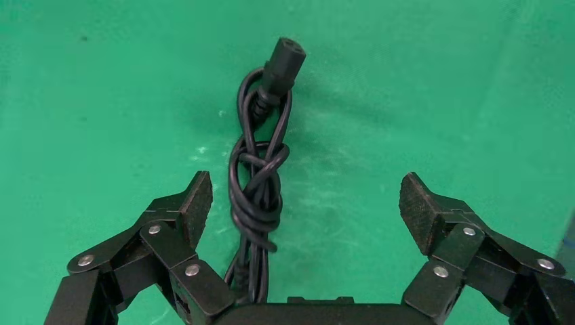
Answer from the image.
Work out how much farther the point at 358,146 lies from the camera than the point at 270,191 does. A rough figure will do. ~3 centimetres
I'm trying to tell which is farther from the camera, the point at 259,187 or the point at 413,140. the point at 413,140
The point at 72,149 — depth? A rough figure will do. ~21 centimetres
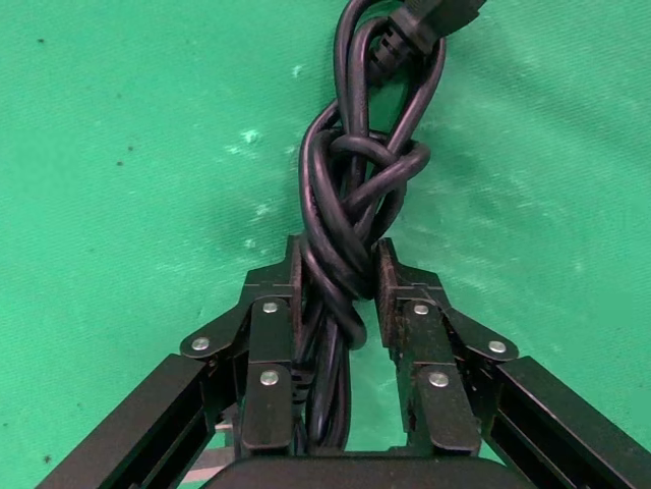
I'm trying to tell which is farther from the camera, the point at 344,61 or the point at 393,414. the point at 393,414
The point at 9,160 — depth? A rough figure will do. ~17 centimetres
